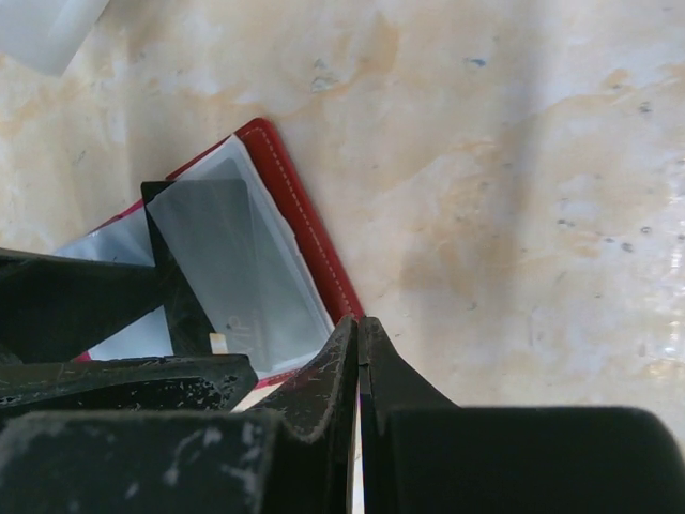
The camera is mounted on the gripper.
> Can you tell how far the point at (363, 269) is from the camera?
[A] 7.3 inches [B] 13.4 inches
[A]
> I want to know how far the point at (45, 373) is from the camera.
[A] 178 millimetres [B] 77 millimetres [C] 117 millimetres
[C]
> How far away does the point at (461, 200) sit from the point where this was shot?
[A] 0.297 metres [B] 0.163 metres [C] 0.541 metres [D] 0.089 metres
[B]
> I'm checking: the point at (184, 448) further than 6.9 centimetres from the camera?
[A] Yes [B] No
[B]
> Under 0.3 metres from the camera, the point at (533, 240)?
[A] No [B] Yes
[B]
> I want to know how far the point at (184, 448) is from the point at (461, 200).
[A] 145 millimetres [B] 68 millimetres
[A]
